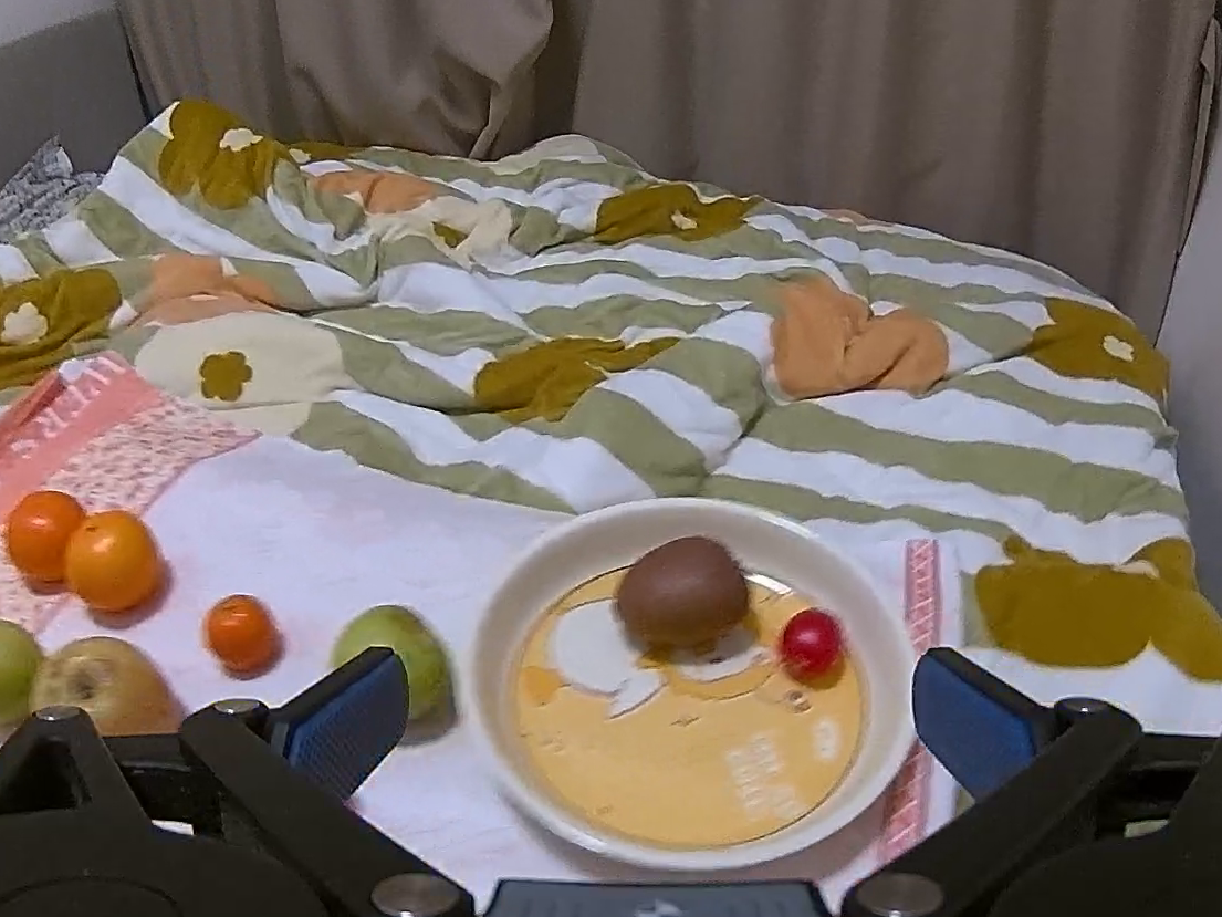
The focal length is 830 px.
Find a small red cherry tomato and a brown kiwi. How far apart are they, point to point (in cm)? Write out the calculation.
Small red cherry tomato: at (810, 642), depth ≈ 36.7 cm
Brown kiwi: at (681, 606), depth ≈ 37.2 cm
Difference across the image ≈ 6.1 cm
Depth difference = 37.2 − 36.7 = 0.5 cm
Total distance = √(difference across the image² + depth difference²) = √(6.1² + 0.5²) = 6.1 cm
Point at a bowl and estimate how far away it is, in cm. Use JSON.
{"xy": [522, 600], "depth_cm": 39.0}
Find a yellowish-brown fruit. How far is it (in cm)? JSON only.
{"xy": [94, 684], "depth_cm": 29.1}
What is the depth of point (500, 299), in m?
1.007
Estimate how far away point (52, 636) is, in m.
0.370
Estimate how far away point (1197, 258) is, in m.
1.060
